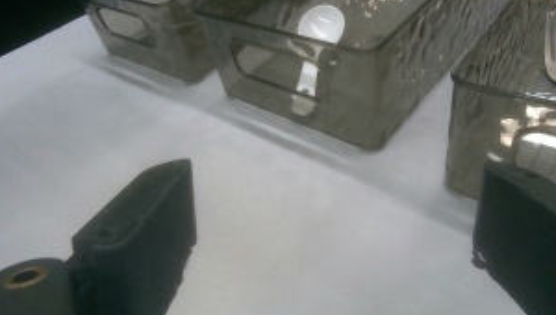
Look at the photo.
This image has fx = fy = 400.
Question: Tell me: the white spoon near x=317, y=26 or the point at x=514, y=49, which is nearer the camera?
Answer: the point at x=514, y=49

